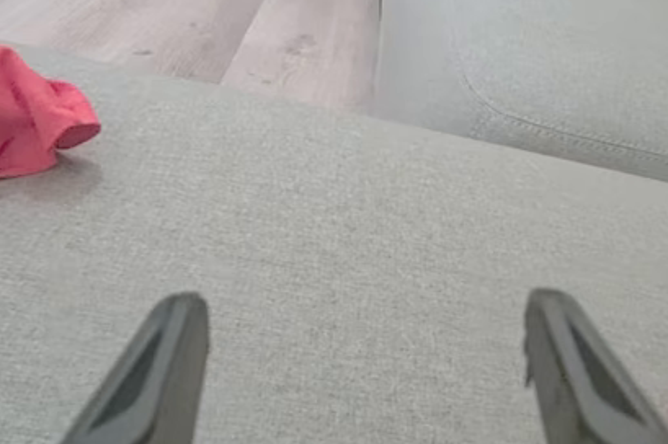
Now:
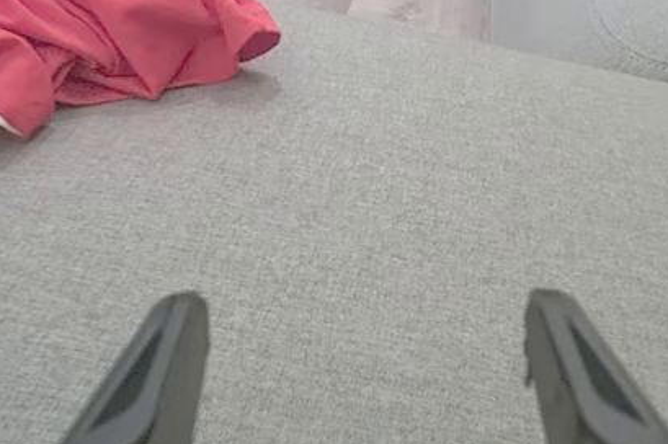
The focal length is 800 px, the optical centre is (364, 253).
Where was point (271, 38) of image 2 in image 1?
[89, 129]
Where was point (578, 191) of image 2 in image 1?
[390, 283]
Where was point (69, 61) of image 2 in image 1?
out of view
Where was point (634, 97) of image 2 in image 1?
[468, 170]
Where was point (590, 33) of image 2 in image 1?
[453, 87]
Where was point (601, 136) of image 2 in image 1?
[424, 219]
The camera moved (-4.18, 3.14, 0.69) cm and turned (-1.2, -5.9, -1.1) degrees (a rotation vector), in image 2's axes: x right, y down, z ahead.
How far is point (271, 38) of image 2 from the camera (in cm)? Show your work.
Match in image 1: (89, 129)
Lens distortion: small
With the camera's turn undone = (89, 129) rotated by (1.2, 5.9, 1.1) degrees = (180, 111)
Shift in x = 180 - 271 = -91 px
Pixels from centre = 180 - 364 = -184 px
Depth = (focal length · move right - pixels from centre · move ahead) / shift = (800 · (-4.18) - (-184) · 0.69) / (-91) = (-3344 - (-126.96)) / (-91) = -3217.04 / (-91) = 35.4 cm
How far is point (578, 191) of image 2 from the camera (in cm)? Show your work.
Match in image 1: (390, 283)
Lens distortion: small
With the camera's turn undone = (390, 283) rotated by (1.2, 5.9, 1.1) degrees = (473, 268)
Shift in x = 473 - 578 = -105 px
Pixels from centre = 473 - 364 = 109 px
Depth = (focal length · move right - pixels from centre · move ahead) / shift = (800 · (-4.18) - 109 · 0.69) / (-105) = (-3344 - 75.21) / (-105) = -3419.21 / (-105) = 32.6 cm
